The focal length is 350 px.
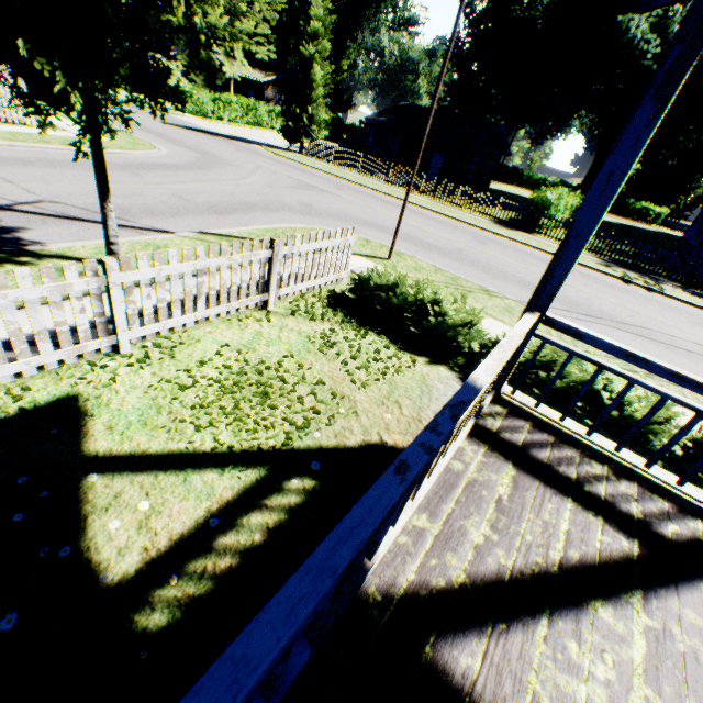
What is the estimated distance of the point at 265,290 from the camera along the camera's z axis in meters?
6.82

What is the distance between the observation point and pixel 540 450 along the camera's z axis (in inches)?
132

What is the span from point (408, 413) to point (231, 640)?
3154mm

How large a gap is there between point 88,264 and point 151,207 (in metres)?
7.06

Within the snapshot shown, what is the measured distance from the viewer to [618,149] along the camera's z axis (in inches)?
103

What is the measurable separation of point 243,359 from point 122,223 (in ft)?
19.3

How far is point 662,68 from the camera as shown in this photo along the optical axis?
2363 mm

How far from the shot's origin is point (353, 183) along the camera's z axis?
21000 mm

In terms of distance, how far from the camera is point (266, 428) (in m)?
4.08

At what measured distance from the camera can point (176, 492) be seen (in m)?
3.27

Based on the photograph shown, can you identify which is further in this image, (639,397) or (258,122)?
(258,122)

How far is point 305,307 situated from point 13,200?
7327 millimetres

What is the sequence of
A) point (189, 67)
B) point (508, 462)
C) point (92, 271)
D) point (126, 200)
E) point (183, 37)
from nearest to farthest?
point (508, 462) < point (92, 271) < point (183, 37) < point (126, 200) < point (189, 67)

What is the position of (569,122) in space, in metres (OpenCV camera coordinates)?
(29.77, -31.27, 48.00)

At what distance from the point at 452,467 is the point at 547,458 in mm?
1054

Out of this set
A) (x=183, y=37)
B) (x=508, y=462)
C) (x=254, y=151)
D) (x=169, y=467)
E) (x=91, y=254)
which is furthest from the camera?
(x=254, y=151)

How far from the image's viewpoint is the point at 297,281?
6.84m

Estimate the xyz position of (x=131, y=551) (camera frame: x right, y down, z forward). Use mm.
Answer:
(-1752, 1595, 2797)

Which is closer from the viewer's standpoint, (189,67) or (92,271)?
(92,271)

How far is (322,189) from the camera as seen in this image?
56.6 ft

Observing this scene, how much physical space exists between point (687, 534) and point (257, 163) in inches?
862

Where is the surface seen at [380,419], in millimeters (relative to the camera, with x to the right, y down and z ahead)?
(389, 902, 4695)
